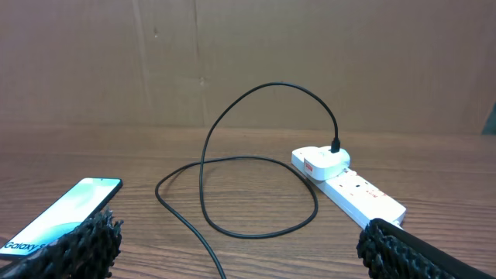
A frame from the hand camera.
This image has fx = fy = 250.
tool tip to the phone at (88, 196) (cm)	39
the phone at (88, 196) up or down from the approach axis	down
